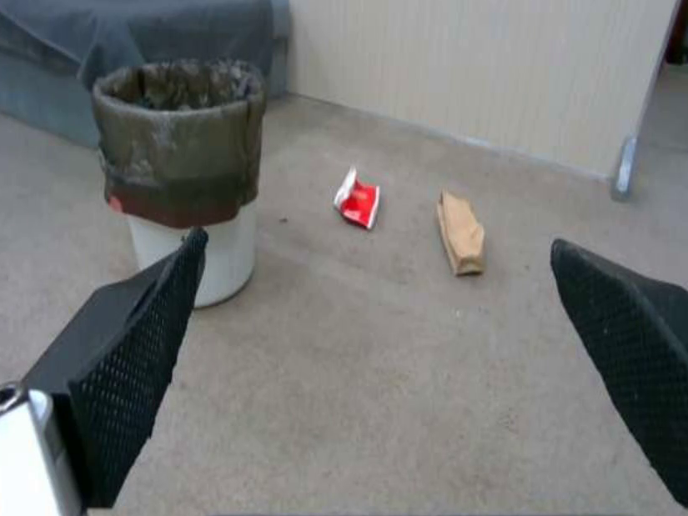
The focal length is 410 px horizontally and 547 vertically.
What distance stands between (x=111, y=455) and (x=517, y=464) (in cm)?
54.5

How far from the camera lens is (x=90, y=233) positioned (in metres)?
0.850

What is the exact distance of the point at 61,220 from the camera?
879 mm

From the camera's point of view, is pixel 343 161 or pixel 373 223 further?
pixel 343 161

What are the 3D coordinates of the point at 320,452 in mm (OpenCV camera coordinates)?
(-29, 185, 518)

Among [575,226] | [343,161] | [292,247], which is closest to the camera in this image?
[292,247]

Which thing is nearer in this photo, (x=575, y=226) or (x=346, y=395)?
(x=346, y=395)

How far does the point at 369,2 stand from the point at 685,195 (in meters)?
1.145

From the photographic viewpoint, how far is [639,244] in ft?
3.272

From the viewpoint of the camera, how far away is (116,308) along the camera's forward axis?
92mm

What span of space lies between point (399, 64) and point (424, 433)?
1.167m

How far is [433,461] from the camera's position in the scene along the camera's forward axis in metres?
0.517

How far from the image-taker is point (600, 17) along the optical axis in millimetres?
1183

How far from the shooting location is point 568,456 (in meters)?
0.536

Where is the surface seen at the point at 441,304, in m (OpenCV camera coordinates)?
(0.183, 0.065, 0.760)

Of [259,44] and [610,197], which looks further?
[259,44]

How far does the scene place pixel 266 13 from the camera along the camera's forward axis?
141.7 cm

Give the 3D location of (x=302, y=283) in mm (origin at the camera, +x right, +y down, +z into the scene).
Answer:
(-78, 37, 774)

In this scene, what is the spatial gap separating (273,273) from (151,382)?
0.708 metres

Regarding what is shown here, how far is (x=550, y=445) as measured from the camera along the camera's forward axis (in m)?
0.546

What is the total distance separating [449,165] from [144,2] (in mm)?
931

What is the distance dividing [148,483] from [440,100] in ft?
4.239

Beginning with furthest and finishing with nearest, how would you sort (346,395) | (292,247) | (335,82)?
(335,82) > (292,247) > (346,395)
